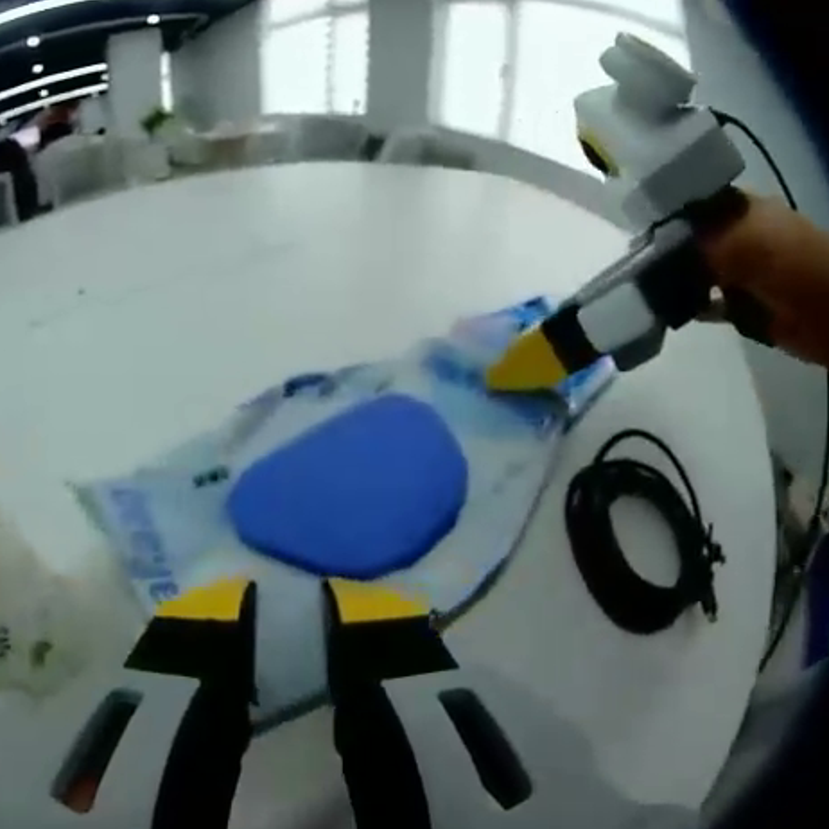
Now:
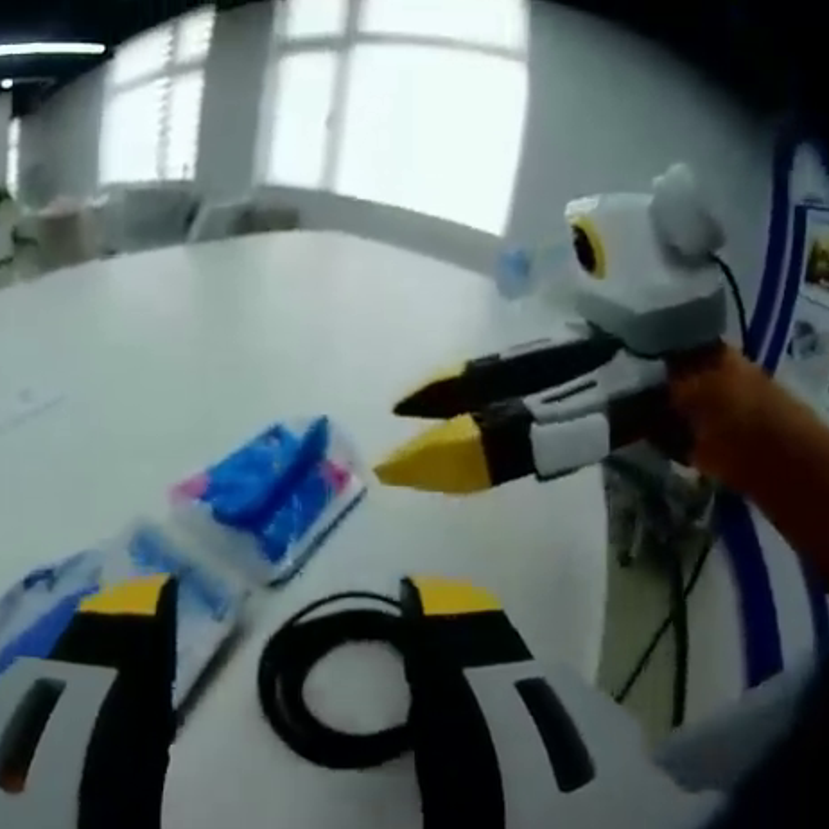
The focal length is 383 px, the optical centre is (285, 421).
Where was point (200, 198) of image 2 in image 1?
[379, 131]
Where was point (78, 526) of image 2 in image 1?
[353, 340]
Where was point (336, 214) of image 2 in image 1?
[515, 165]
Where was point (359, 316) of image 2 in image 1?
[568, 246]
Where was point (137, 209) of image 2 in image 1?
[306, 138]
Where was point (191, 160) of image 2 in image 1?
[361, 96]
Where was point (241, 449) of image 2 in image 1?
[506, 309]
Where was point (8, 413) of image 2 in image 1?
[238, 250]
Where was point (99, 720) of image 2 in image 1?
on the gripper
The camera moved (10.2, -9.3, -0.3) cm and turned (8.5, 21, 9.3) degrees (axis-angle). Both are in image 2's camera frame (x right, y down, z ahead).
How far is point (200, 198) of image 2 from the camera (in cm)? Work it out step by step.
Match in image 1: (379, 131)
Lens distortion: too large to triangulate
Depth ≈ 211.8 cm
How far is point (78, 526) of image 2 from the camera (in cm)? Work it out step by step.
Match in image 1: (353, 340)
Lens distortion: too large to triangulate
Depth ≈ 24.6 cm
